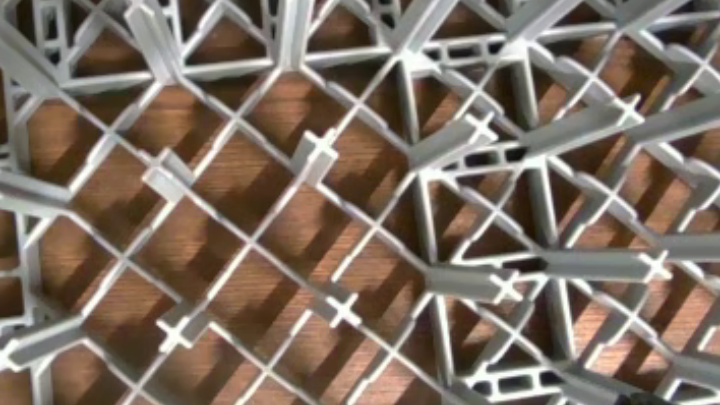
> Where along the depth axis is the spot at x=537, y=76, counting from the camera? Report lengths in centimeters.
roughly 32.1 centimeters
> Determine the distance from the spot at x=86, y=141 to the spot at x=611, y=9. Report lengths in centimeters.
roughly 25.0 centimeters
> How far off is the spot at x=86, y=141 from whoever took this picture? Report lengths in centimeters.
roughly 28.8 centimeters
> Checking: how far is the spot at x=544, y=312 from my camera right now? Report lengths in centimeters.
roughly 30.9 centimeters
> What's the z-distance of the spot at x=334, y=371 from the camera? Report lengths in centimeters.
roughly 29.8 centimeters
> the spot at x=580, y=43 further than 80 centimeters from cam
no
> distance camera the spot at x=611, y=9
Report lengths in centimeters.
roughly 31.7 centimeters
